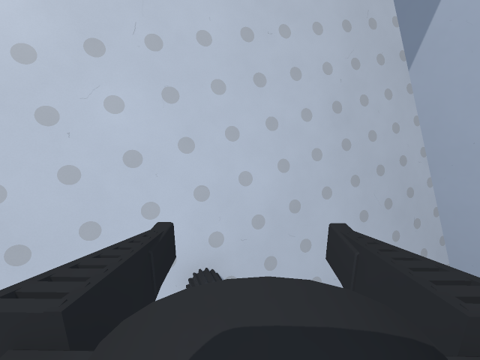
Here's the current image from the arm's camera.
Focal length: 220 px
- pre-approach gripper alignment for the point at [87, 167] (inches; positive means left and up): +4.1, +1.0
- the point at [337, 208] left-right relation to gripper: right
- side offset from the fingertips to the point at [28, 226] (inches; positive means left): +5.2
